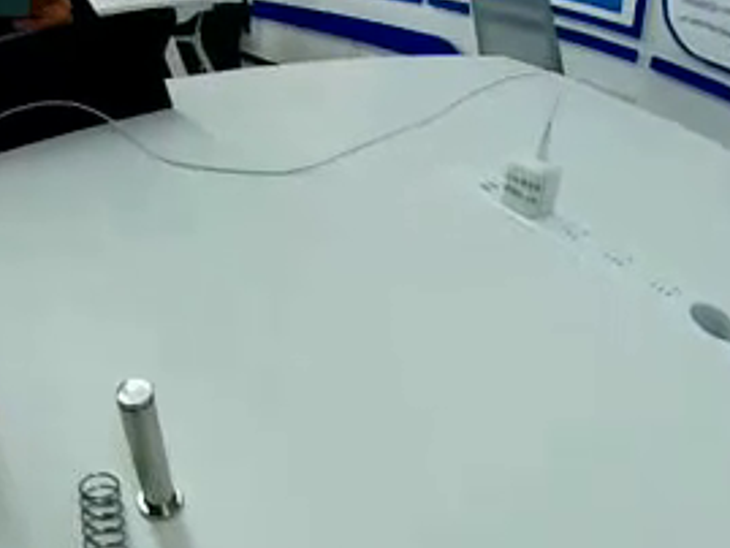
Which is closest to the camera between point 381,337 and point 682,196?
point 381,337

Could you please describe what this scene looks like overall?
A large white table fills most of the view, with a shiny metal pin and a coiled wire standing near its lower left. A white block-shaped plug sits in a built-in strip of outlets on the right, and a thin pale cable runs across the far part of the table. Dark furniture and white and blue wall panels are visible in the background.

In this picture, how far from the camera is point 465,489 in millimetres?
207

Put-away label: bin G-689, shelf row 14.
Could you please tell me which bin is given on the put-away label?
The label gives bin G-689.

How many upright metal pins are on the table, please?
There is one upright metal pin on the table.

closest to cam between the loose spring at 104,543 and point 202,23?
loose spring at 104,543

